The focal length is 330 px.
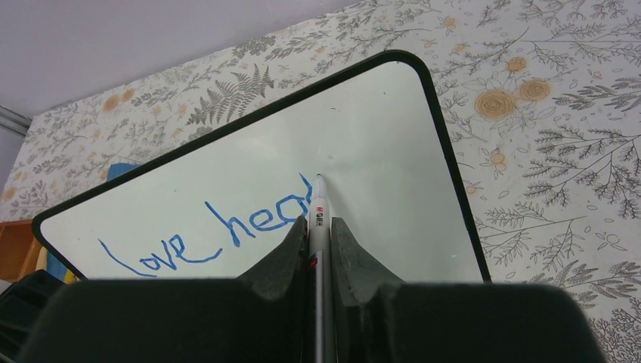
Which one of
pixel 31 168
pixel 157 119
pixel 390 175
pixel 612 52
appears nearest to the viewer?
pixel 390 175

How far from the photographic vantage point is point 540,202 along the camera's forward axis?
299 mm

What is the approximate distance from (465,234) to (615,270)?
0.489 feet

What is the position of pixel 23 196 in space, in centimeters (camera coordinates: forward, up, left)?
(59.4, -2.0, 55.2)

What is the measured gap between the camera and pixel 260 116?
19.1 cm

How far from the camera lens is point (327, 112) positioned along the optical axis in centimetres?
18.6

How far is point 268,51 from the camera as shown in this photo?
1.691 ft

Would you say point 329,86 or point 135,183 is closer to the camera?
point 329,86

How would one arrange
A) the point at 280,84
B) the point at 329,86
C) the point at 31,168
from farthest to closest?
the point at 31,168 > the point at 280,84 > the point at 329,86

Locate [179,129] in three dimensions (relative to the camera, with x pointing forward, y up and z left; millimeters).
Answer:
(516, 88, 229)

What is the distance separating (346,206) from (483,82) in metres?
0.258

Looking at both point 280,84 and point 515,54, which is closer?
point 515,54

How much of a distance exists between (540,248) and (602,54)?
8.55 inches

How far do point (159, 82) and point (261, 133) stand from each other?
495 millimetres

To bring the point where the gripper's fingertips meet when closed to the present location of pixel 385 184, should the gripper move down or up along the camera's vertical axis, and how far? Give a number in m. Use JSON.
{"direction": "up", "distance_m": 0.019}

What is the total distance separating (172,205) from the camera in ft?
0.732

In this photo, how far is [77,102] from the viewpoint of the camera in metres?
0.660

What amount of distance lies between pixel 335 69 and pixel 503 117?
223 millimetres

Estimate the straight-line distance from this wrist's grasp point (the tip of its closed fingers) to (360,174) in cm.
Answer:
6.4

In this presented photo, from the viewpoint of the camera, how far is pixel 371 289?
0.233 feet

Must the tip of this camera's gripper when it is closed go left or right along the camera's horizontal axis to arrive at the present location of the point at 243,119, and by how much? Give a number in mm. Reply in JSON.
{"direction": "left", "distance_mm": 47}

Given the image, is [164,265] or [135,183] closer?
[135,183]

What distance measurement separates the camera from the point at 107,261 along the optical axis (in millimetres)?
252

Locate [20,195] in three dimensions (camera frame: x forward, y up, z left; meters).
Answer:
(0.598, -0.018, 0.561)

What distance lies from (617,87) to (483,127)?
12.5 cm

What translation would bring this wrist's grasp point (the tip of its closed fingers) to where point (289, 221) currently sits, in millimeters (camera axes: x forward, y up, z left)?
(74, -7, 22)

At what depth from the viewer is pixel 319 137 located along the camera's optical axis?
0.634ft
